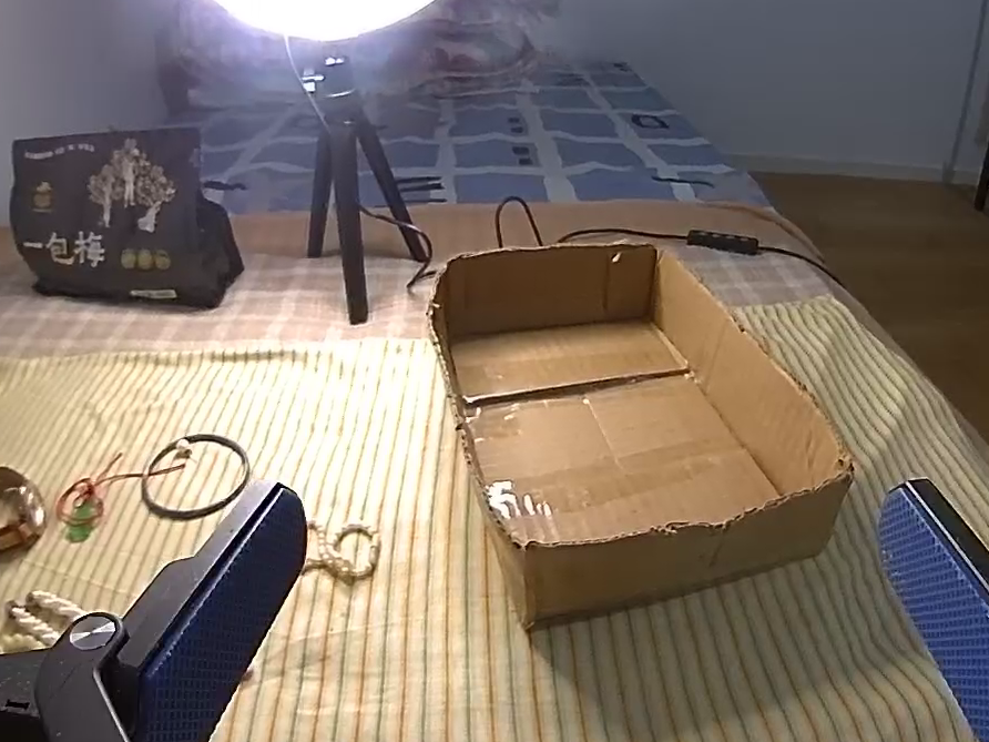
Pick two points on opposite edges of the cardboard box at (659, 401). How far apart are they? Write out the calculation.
Physical size ≈ 18.7 cm
Opposite edges: (464, 452), (780, 370)
Apparent size = √((780 - 464)² + (452 - 370)²) = 326 px
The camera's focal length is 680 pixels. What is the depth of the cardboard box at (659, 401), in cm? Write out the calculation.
Distance from the camera = focal length · physical size / apparent size = 680 · 18.7 / 326 = 39.0 cm
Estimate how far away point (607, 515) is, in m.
0.340
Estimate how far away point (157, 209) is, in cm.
47.6
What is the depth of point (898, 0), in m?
1.757
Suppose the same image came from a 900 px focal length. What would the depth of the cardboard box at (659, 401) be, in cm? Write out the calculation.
Distance from the camera = focal length · physical size / apparent size = 900 · 18.7 / 326 = 51.6 cm
